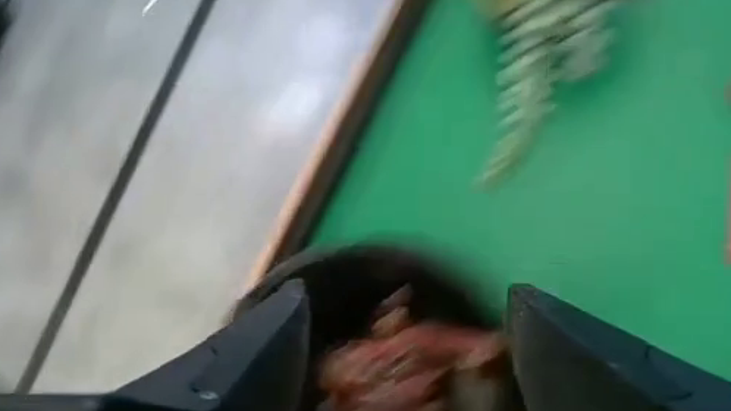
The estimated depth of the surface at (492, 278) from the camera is 0.34m.
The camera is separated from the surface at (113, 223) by 1.65m.
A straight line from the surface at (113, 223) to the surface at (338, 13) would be 1.05m long.
